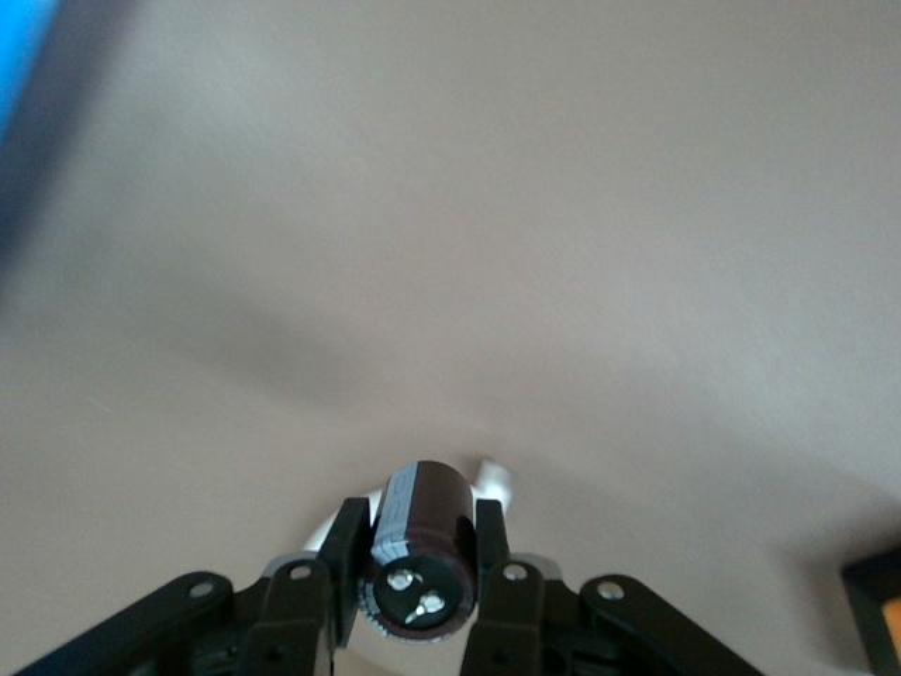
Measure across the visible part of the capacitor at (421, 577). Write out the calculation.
Physical size ≈ 4.7 cm
Edge pixels: (407, 638), (448, 467)
Apparent size = √((448 − 407)² + (638 − 467)²) = 176 px
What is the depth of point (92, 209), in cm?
26.1
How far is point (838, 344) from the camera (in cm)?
27.5
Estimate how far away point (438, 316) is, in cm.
27.2
